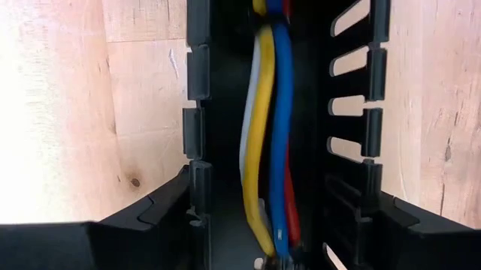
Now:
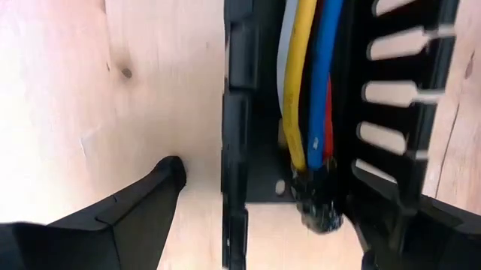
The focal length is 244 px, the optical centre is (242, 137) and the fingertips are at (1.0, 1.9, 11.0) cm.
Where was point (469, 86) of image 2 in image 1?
[450, 167]
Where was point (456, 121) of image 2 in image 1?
[444, 199]
